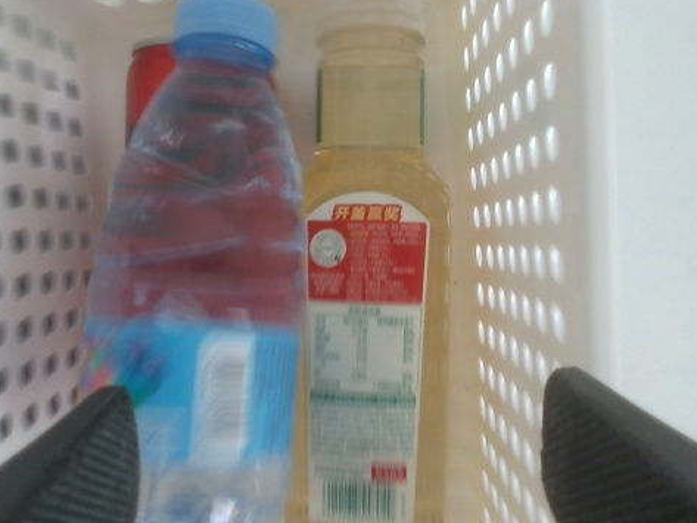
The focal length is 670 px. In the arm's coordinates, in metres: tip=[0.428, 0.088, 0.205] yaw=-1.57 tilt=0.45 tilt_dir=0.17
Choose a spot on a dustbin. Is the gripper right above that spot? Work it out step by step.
Dustbin: at (523, 214)
Going straight down, the gripper lands at: (370, 360)
Error right in the image ≈ 0.053 m
Error up in the image ≈ 0.046 m
Image right, in the arm's axes = (cos(yaw), sin(yaw)) = (cos(-1.57), sin(-1.57)) = (0.001, -1.000)
Image up, in the arm's axes = (-sin(yaw), cos(yaw)) = (1.000, 0.001)
Move = error right × image right + error up × image up = 0.053 × (0.001, -1.000) + 0.046 × (1.000, 0.001) = (0.046, -0.053) m
Goal = tip + move = (0.428, 0.088) + (0.046, -0.053) = (0.474, 0.035) m
Length of the move = √(0.046² + (-0.053)²) = 0.070 m
Lined up (within 0.02 m)? 0.070 ≥ 0.02, so no
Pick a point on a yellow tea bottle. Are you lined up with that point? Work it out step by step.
Yellow tea bottle: at (372, 288)
Going straight down, the gripper lands at: (370, 360)
Error right in the image ≈ 0.002 m
Error up in the image ≈ 0.025 m
Image right, in the arm's axes = (cos(yaw), sin(yaw)) = (cos(-1.57), sin(-1.57)) = (0.001, -1.000)
Image up, in the arm's axes = (-sin(yaw), cos(yaw)) = (1.000, 0.001)
Move = error right × image right + error up × image up = 0.002 × (0.001, -1.000) + 0.025 × (1.000, 0.001) = (0.025, -0.002) m
Goal = tip + move = (0.428, 0.088) + (0.025, -0.002) = (0.453, 0.086) m
Length of the move = √(0.025² + (-0.002)²) = 0.025 m
Lined up (within 0.02 m)? 0.025 ≥ 0.02, so no
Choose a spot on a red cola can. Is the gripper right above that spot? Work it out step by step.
Red cola can: at (155, 81)
Going straight down, the gripper lands at: (370, 360)
Error right in the image ≈ -0.065 m
Error up in the image ≈ 0.096 m
Image right, in the arm's axes = (cos(yaw), sin(yaw)) = (cos(-1.57), sin(-1.57)) = (0.001, -1.000)
Image up, in the arm's axes = (-sin(yaw), cos(yaw)) = (1.000, 0.001)
Move = error right × image right + error up × image up = -0.065 × (0.001, -1.000) + 0.096 × (1.000, 0.001) = (0.096, 0.065) m
Goal = tip + move = (0.428, 0.088) + (0.096, 0.065) = (0.524, 0.153) m
Length of the move = √(0.096² + 0.065²) = 0.116 m
Lined up (within 0.02 m)? 0.116 ≥ 0.02, so no
